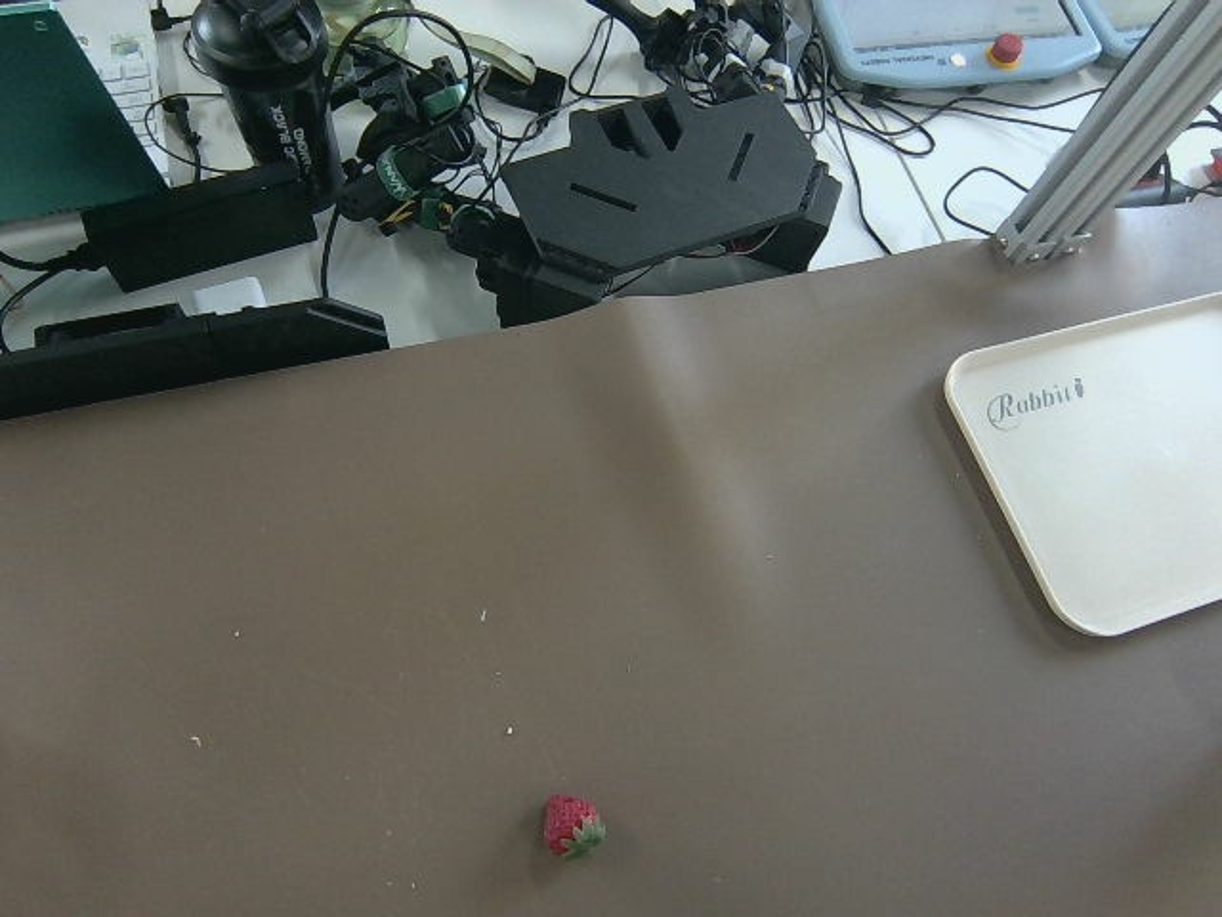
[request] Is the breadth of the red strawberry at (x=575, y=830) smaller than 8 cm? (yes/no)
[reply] Yes
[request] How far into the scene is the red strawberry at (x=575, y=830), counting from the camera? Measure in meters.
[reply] Roughly 0.481 m from the viewpoint.
